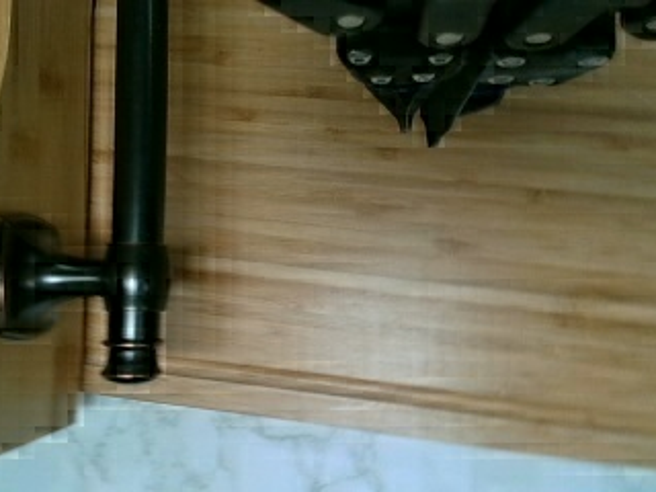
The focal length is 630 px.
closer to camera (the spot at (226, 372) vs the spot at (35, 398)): the spot at (35, 398)
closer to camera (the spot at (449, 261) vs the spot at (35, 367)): the spot at (35, 367)
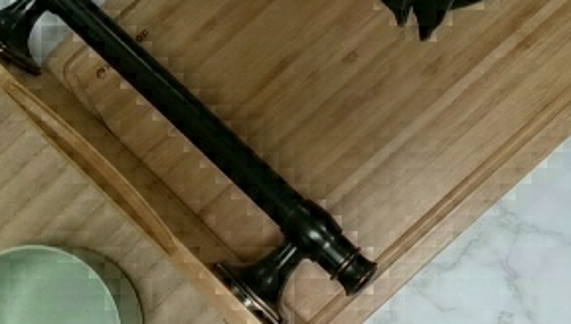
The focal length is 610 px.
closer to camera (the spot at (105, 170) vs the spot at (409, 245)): the spot at (105, 170)
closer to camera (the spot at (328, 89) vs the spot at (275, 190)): the spot at (275, 190)
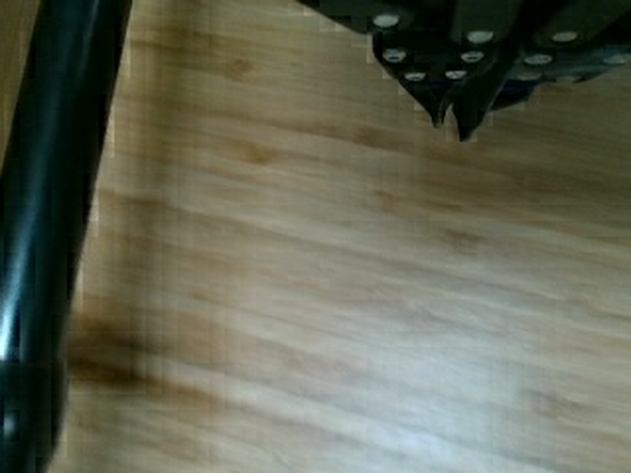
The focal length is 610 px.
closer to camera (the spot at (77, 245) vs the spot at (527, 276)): the spot at (77, 245)
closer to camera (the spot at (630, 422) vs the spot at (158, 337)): the spot at (630, 422)
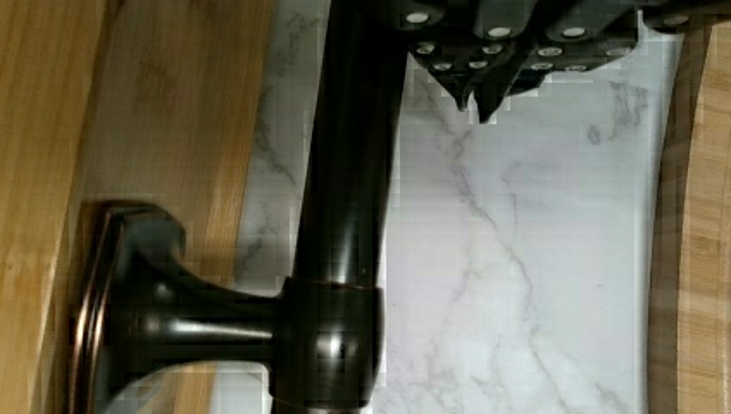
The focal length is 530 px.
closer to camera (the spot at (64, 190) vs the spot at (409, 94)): the spot at (64, 190)
